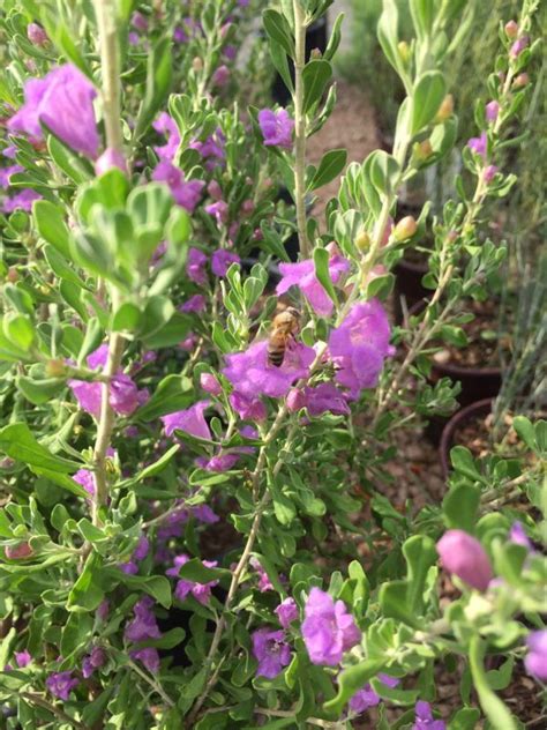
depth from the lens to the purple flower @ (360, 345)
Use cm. 25.4cm
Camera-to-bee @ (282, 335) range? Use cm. 26.4cm
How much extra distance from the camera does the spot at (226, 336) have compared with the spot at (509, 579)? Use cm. 6.8cm
